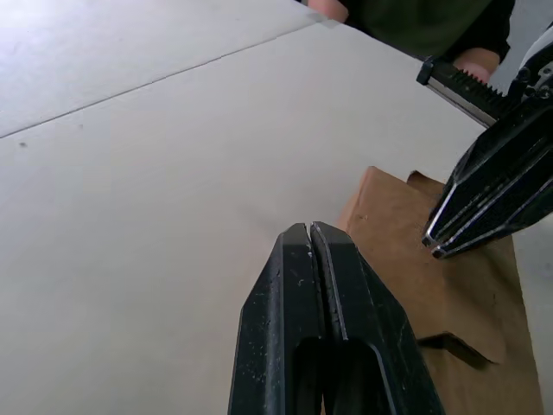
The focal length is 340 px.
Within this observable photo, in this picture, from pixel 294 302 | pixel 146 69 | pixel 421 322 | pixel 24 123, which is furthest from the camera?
pixel 146 69

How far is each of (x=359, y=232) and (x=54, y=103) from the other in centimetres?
21.6

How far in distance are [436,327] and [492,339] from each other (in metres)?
0.02

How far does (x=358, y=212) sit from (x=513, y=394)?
7.1 cm

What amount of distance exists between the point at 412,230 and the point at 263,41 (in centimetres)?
35.0

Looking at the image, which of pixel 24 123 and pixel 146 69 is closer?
pixel 24 123

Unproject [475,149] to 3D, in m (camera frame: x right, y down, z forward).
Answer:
(0.068, -0.019, 0.115)

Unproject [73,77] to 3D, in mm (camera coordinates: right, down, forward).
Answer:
(-149, -93, 248)

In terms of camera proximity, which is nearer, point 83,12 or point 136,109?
point 136,109

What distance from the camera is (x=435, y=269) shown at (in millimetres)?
111

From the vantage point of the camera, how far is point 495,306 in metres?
0.11

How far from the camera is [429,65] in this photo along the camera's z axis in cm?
15.5

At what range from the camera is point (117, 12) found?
1.158ft

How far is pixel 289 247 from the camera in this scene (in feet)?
0.25

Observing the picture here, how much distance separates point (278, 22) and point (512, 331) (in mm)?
471

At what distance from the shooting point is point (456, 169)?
115 mm

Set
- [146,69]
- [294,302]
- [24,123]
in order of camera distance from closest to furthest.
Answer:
[294,302] → [24,123] → [146,69]

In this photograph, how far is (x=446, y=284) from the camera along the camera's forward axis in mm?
106

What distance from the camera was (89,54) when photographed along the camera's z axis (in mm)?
277

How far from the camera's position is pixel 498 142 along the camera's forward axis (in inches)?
4.34

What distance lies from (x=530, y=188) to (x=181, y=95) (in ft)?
0.79

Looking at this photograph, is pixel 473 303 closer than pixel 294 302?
No

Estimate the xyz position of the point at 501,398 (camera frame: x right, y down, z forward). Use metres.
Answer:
(0.061, 0.053, 0.090)
